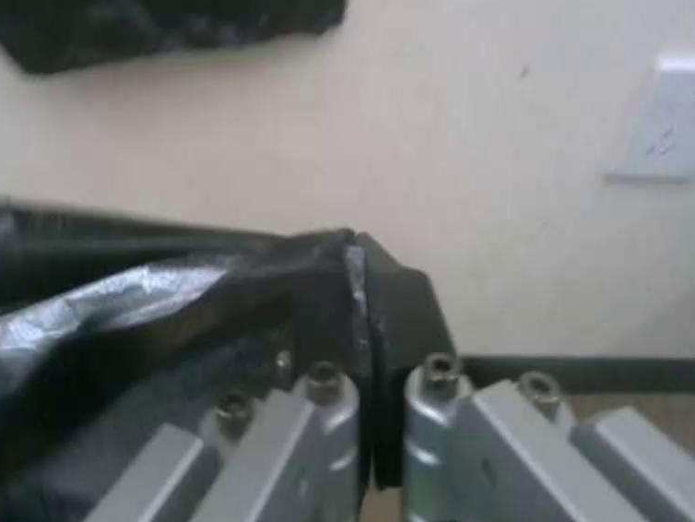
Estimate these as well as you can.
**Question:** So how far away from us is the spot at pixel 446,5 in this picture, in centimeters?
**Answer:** Maybe 36.6 centimeters.

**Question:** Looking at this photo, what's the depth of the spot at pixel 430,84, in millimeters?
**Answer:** The camera is 408 millimeters from the spot at pixel 430,84.

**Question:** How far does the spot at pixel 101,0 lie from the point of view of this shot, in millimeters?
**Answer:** Close to 326 millimeters.

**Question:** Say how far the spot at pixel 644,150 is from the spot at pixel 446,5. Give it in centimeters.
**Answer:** I get 24.2 centimeters.

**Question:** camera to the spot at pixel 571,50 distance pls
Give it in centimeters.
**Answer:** 39.1 centimeters or so.

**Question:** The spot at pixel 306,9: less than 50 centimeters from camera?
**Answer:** yes

